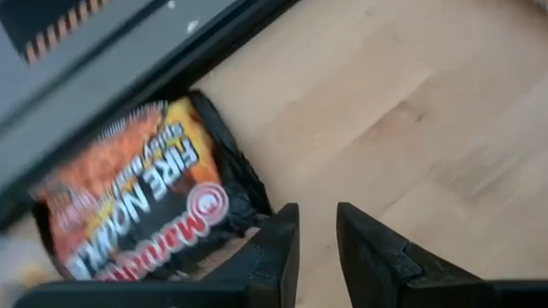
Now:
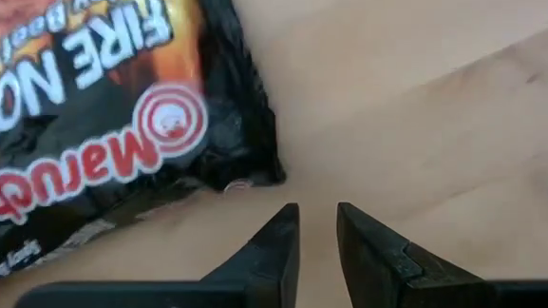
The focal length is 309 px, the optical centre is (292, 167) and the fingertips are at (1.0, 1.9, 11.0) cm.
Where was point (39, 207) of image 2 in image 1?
[148, 272]
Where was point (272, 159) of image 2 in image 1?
[269, 210]
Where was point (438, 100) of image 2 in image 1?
[365, 147]
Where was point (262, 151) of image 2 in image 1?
[263, 207]
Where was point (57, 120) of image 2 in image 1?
[147, 219]
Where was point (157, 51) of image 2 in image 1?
[192, 168]
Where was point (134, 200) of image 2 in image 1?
[197, 253]
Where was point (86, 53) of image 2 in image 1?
[156, 180]
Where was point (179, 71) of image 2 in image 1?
[206, 175]
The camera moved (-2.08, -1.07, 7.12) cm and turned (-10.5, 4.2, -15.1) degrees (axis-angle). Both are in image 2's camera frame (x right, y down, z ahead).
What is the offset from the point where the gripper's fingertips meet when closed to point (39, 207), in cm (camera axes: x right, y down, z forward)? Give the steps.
In image 1: (148, 272)
Lens distortion: small
With the camera's turn undone = (148, 272) rotated by (10.5, -4.2, 15.1) degrees = (110, 172)
Parallax in x = 110 - 39 = 71 px
Pixels from centre = 110 - 292 = -182 px
Depth = (focal length · move right - pixels from centre · move ahead) / parallax = (309 · (-2.08) - (-182) · 7.12) / 71 = (-642.72 - (-1295.84)) / 71 = 653.12 / 71 = 9.2 cm
Right of the camera = (x - centre x) · depth / focal length = (39 - 292) · 9.2 / 309 = -7.5 cm
Down from the camera = (y - centre y) · depth / focal length = (207 - 167) · 9.2 / 309 = 1.2 cm
Offset = (right, down, depth) - fingertips = (-7.5, 1.2, 9.2) - (1.0, 1.9, 11.0) = (-8.5, -0.7, -1.8) cm
Would the fingertips close on that exact spot? no
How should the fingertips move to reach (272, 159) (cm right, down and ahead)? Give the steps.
In image 1: (269, 210)
Lens distortion: small
With the camera's turn undone = (269, 210) rotated by (10.5, -4.2, 15.1) degrees = (243, 143)
Parallax in x = 243 - 272 = -29 px
Pixels from centre = 243 - 292 = -49 px
Depth = (focal length · move right - pixels from centre · move ahead) / parallax = (309 · (-2.08) - (-49) · 7.12) / (-29) = (-642.72 - (-348.88)) / (-29) = -293.84 / (-29) = 10.1 cm
Right of the camera = (x - centre x) · depth / focal length = (272 - 292) · 10.1 / 309 = -0.7 cm
Down from the camera = (y - centre y) · depth / focal length = (159 - 167) · 10.1 / 309 = -0.3 cm
Offset = (right, down, depth) - fingertips = (-0.7, -0.3, 10.1) - (1.0, 1.9, 11.0) = (-1.7, -2.2, -0.9) cm
Would the fingertips close on that exact spot? no
